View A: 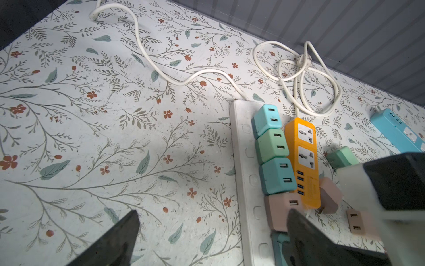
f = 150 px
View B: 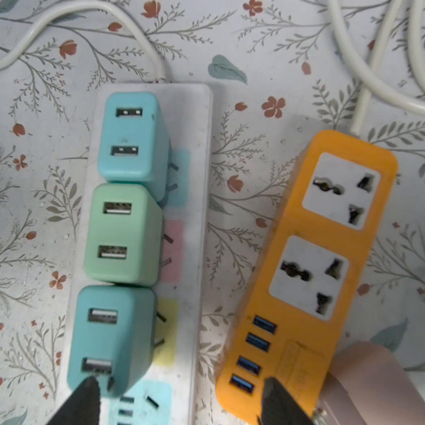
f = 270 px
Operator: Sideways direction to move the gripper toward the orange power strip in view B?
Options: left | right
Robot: right
